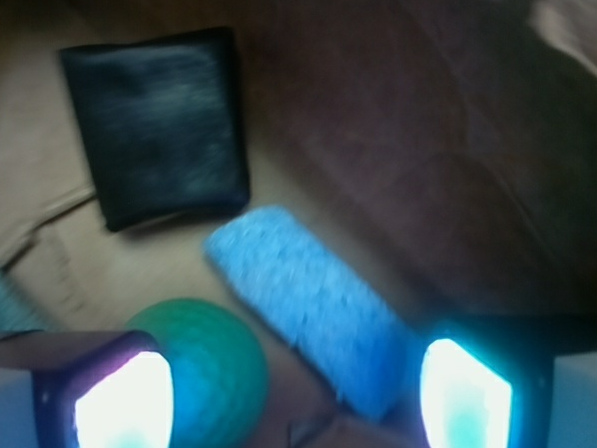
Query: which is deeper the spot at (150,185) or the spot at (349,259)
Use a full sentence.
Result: Checking the spot at (150,185) against the spot at (349,259), the farther from the camera turns out to be the spot at (349,259).
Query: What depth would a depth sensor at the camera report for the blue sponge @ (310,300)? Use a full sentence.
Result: The range from the camera to the blue sponge @ (310,300) is 10.4 centimetres.
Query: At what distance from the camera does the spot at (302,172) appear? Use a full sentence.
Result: The camera is separated from the spot at (302,172) by 11.1 centimetres.
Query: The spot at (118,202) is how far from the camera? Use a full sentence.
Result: From the lens, the spot at (118,202) is about 8.5 centimetres away.
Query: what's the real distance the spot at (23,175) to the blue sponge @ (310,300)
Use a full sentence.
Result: Taking depth into account, the spot at (23,175) and the blue sponge @ (310,300) are 10.2 centimetres apart.
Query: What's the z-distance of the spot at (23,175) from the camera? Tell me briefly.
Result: The spot at (23,175) is at a depth of 9.8 centimetres.
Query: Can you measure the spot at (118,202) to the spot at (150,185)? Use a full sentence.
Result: The distance from the spot at (118,202) to the spot at (150,185) is 1.0 centimetres.
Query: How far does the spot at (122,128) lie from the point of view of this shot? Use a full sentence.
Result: From the viewpoint of this photo, the spot at (122,128) is 8.1 centimetres away.
